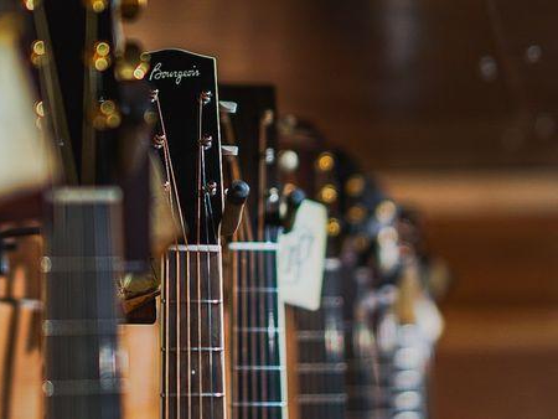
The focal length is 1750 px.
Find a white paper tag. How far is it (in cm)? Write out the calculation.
Pixel: (303, 257)
Edges: (296, 305), (310, 201)
Size in pixels = sqrt((310 - 296)^2 + (305 - 201)^2) = 105 px
Real size ≈ 8.9 cm
Depth = focal length * real size / size in pixels = 1750 * 8.9 / 105 = 148.3 cm
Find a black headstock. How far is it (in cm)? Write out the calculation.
Pixel: (189, 139)
Edges: (179, 50), (201, 243)
Size in pixels = sqrt((201 - 179)^2 + (243 - 50)^2) = 194 px
Real size ≈ 14.6 cm
Depth = focal length * real size / size in pixels = 1750 * 14.6 / 194 = 131.7 cm
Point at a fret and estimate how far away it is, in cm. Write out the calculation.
Pixel: (81, 387)
Edges: (42, 388), (123, 384)
Size in pixels = sqrt((123 - 42)^2 + (388 - 384)^2) = 81 px
Real size ≈ 5.3 cm
Depth = focal length * real size / size in pixels = 1750 * 5.3 / 81 = 114.5 cm
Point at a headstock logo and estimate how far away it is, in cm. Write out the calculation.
Pixel: (172, 73)
Edges: (150, 73), (199, 73)
Size in pixels = 199 - 150 = 49 px
Real size ≈ 3.6 cm
Depth = focal length * real size / size in pixels = 1750 * 3.6 / 49 = 128.6 cm
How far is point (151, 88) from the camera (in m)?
1.310
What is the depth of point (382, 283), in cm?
194.2
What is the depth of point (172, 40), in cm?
177.0
